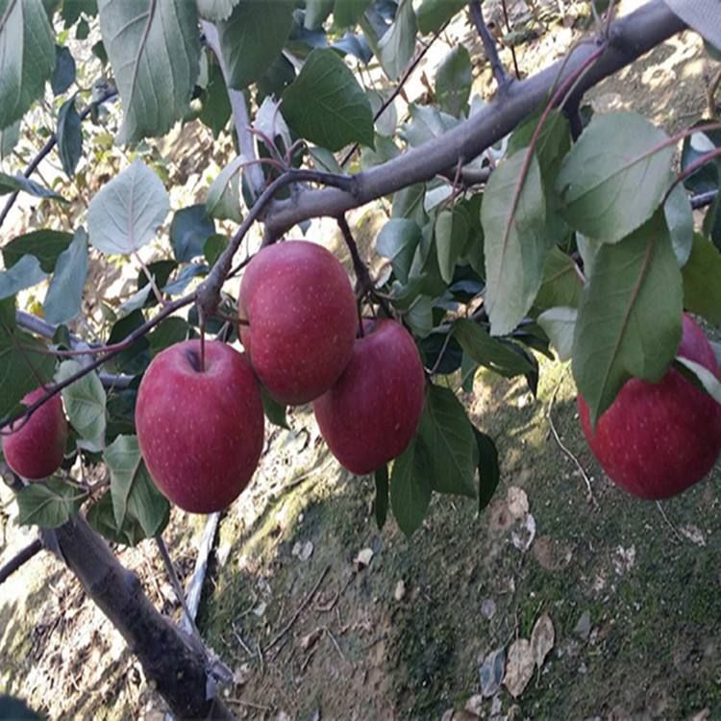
(1) Verify: width of the apple on branch at (199, 425) > 1in? Answer yes or no.
Solution: yes
(2) How long is the fallen dry leaf at (518, 667)? Give it in inches. No need to be exact.
Solution: 2
(3) How long is the leaf with serrated edge at (627, 315) from one end to the other? Give it in inches. No need to be exact.
Solution: 4
(4) Which of the leaf with serrated edge at (627, 315) and the fallen dry leaf at (518, 667) is the camera farther from?
Solution: fallen dry leaf
(5) I'd like the distance from the camera to the twig at (567, 449). Give it in inches. No need to be exact.
Solution: 58
